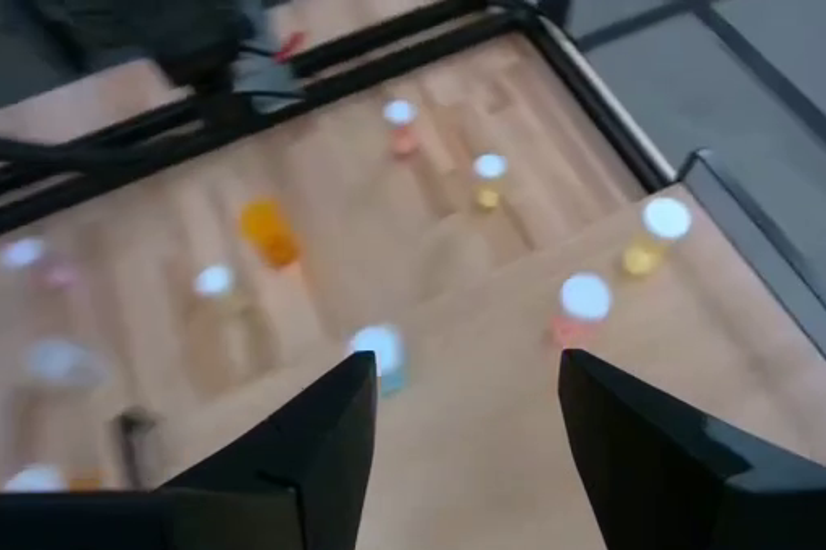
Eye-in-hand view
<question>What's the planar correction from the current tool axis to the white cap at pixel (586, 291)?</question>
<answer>Move the gripper 2.9 in right and 1.9 in down.</answer>
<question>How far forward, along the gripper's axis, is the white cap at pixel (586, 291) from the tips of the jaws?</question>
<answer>6.8 in ahead.</answer>
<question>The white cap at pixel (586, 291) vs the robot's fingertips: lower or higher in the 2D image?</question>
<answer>The white cap at pixel (586, 291) is higher in the 2D image.</answer>
